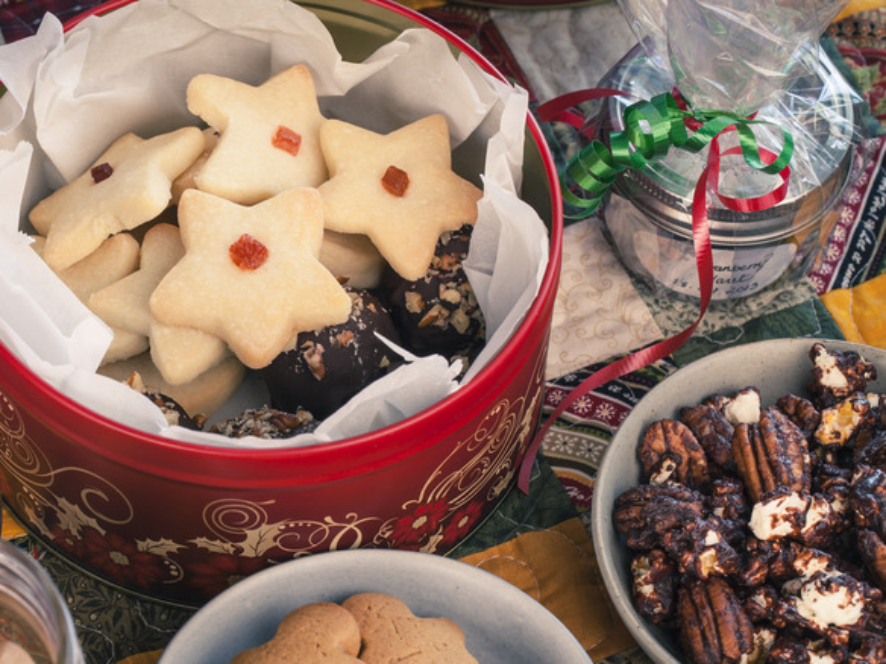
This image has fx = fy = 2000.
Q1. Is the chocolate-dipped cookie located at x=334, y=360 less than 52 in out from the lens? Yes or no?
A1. yes

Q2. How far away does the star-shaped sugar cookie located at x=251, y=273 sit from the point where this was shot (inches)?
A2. 27.4 in

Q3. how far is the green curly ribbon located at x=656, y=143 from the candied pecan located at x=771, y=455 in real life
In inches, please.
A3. 5.0 in

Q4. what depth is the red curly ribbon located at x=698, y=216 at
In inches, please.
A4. 29.3 in

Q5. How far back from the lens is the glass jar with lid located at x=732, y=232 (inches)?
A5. 30.2 in

